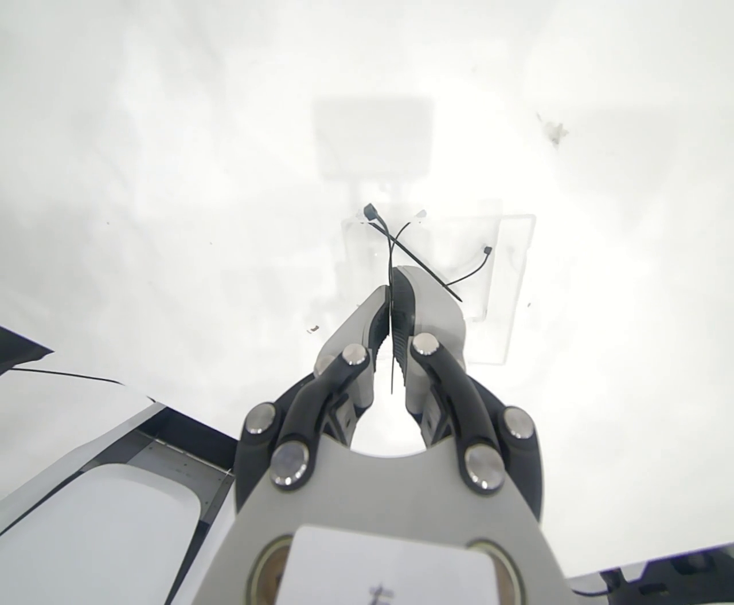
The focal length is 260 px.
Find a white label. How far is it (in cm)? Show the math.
Location: (332, 566)
Opposite edges: (286, 565), (493, 565)
Apparent size = 493 - 286 = 207 px
Real size ≈ 3.6 cm
Distance from the camera = focal length × real size / apparent size = 260 × 3.6 / 207 = 4.5 cm
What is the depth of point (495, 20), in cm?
11.9
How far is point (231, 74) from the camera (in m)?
0.138
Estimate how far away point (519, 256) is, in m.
0.167
